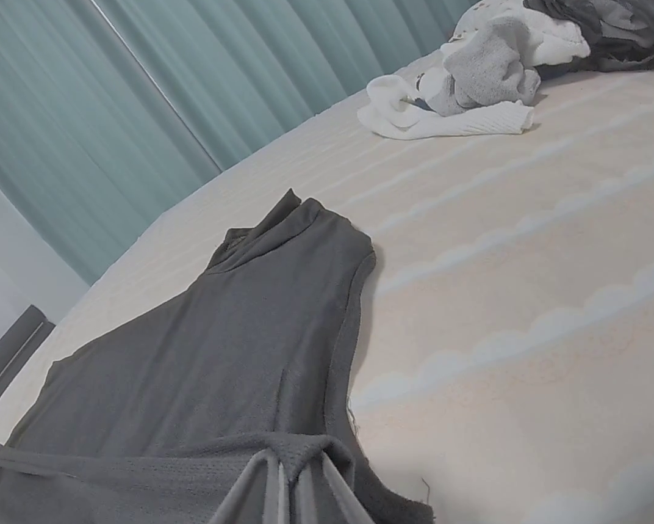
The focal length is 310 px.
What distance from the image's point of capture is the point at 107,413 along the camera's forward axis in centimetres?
22.7

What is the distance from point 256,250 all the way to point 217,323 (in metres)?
0.102

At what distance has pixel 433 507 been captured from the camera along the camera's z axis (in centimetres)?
9.4

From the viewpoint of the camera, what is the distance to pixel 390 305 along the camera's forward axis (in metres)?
0.195

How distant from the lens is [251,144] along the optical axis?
163.7 centimetres

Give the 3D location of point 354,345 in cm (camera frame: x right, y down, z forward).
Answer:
(1.6, 4.7, 17.6)

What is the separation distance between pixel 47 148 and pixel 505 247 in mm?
2474

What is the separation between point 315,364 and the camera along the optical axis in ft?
0.528

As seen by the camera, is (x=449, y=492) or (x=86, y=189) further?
(x=86, y=189)

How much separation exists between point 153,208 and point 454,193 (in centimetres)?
204.4

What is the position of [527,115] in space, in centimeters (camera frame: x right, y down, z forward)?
(19.1, -13.8, 26.4)

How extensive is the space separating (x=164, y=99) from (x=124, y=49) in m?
0.368

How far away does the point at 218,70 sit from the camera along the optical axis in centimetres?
141.0

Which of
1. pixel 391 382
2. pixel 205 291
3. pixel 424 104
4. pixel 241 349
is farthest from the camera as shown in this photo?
pixel 424 104

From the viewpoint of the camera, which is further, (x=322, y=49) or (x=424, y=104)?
(x=322, y=49)

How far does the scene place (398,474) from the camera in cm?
11.2

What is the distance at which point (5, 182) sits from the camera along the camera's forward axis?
1.613 m

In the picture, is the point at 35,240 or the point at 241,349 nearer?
the point at 241,349

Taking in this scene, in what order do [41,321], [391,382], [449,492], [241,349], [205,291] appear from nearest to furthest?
[449,492], [391,382], [241,349], [205,291], [41,321]

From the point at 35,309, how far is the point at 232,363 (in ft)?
8.409

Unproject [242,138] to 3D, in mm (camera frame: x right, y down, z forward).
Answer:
(-441, -672, 1615)

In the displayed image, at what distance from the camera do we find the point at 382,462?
0.393 feet

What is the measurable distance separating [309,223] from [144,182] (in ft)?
6.145
